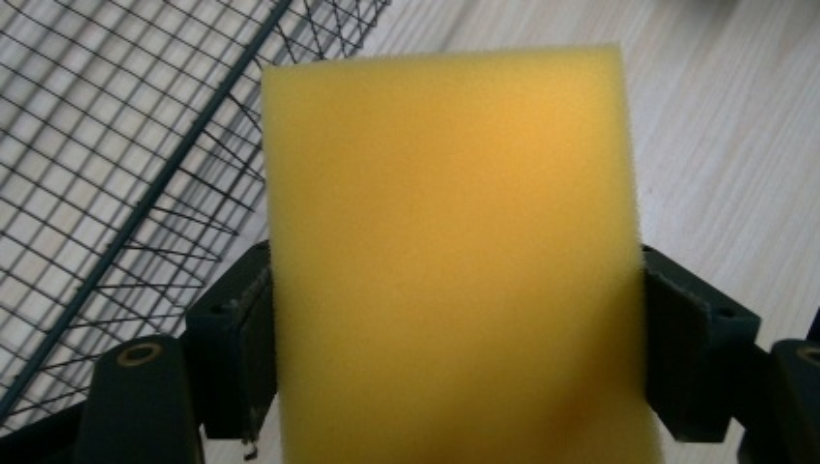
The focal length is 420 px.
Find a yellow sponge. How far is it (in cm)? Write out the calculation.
Position in the image: (449, 261)
Opposite edges: (274, 274), (639, 253)
Size in pixels = √((639 - 274)² + (274 - 253)²) = 366 px
Actual size ≈ 6.9 cm
Distance = focal length × actual size / size in pixels = 420 × 6.9 / 366 = 7.9 cm
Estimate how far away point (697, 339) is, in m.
0.068
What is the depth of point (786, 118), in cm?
20.6
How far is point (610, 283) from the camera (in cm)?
7.7
